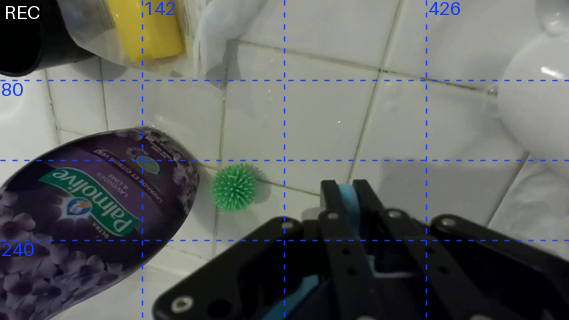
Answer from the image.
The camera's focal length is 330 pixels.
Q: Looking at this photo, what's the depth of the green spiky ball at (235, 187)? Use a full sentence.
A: The depth of the green spiky ball at (235, 187) is 26.1 cm.
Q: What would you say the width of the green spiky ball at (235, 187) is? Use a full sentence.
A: The width across the green spiky ball at (235, 187) works out to 3.5 cm.
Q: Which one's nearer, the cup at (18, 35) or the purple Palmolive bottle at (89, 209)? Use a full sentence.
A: From the camera's viewpoint, the closer of the cup at (18, 35) and the purple Palmolive bottle at (89, 209) is the purple Palmolive bottle.
